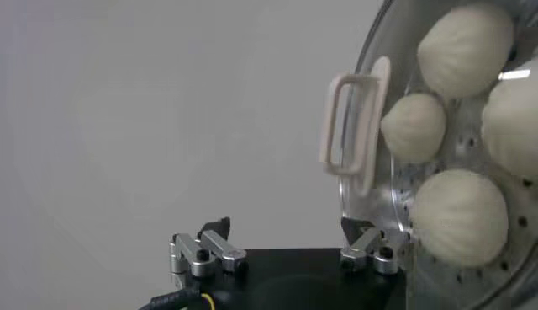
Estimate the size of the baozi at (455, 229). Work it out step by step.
Physical size ~ 7.5 cm
Endpoints: (442, 261), (480, 174)
Size in pixels = sqrt((480 - 442)**2 + (261 - 174)**2) = 95 px
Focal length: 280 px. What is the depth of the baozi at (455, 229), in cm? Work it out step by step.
Distance = focal length * physical size / size in pixels = 280 * 7.5 / 95 = 22.1 cm
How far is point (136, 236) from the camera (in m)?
0.573
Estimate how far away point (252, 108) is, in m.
0.550
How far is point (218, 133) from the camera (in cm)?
55.4
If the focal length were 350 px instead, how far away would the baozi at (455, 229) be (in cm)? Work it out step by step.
Distance = focal length * physical size / size in pixels = 350 * 7.5 / 95 = 27.6 cm
